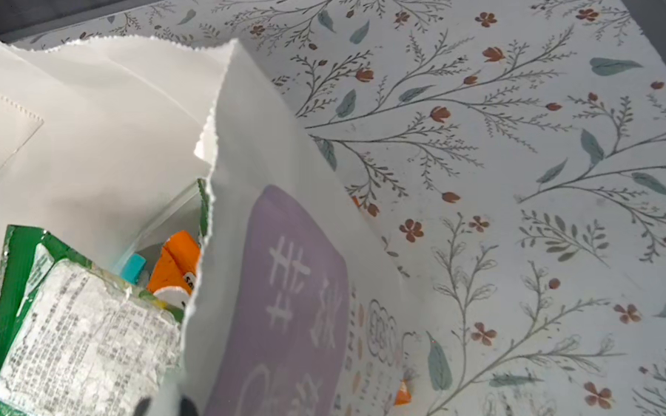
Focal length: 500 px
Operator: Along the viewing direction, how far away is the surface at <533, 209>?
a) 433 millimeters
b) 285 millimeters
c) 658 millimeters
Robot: a)
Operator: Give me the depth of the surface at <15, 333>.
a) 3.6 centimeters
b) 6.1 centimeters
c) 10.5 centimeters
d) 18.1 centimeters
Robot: d)
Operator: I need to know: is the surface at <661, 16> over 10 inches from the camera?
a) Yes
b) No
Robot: a)
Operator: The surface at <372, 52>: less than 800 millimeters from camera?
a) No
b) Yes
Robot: b)
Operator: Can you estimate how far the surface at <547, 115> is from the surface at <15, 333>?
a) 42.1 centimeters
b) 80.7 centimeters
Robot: a)
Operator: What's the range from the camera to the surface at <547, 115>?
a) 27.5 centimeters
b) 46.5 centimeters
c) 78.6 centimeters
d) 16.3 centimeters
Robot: b)
